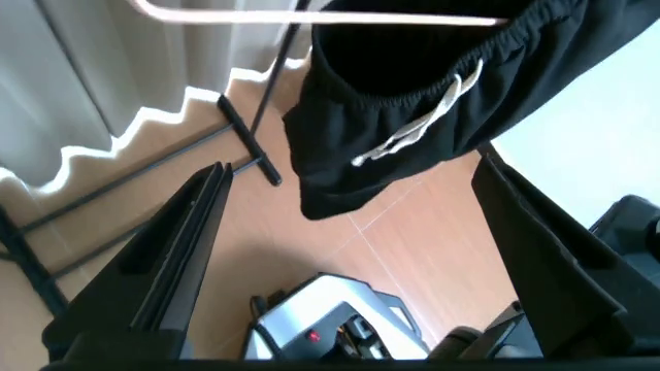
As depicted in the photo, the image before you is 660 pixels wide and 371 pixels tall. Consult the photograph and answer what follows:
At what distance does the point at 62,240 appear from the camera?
42.19 inches

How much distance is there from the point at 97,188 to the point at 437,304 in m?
1.341

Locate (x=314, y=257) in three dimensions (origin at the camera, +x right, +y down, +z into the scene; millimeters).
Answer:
(-51, 262, 1274)

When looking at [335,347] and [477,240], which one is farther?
[477,240]

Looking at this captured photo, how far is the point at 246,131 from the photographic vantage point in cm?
133.0

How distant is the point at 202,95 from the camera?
1.308m

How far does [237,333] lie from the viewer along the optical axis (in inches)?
43.93

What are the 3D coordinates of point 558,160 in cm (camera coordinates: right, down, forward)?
(103.1, -12.5, 149.0)

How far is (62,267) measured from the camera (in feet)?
3.429

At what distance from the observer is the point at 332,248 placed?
1306 mm

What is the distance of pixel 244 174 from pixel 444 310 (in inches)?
38.27

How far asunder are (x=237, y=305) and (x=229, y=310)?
0.100ft

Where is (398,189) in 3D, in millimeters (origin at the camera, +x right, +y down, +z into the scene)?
(313, 5, 1487)

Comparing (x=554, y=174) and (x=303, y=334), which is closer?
(x=303, y=334)

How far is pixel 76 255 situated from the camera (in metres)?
1.073

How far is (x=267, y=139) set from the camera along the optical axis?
1384mm

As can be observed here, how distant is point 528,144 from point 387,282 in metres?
0.934

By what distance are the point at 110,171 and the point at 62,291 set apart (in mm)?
407

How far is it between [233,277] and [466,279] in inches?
38.24

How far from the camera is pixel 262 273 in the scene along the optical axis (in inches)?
47.28

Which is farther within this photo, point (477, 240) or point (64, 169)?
point (477, 240)
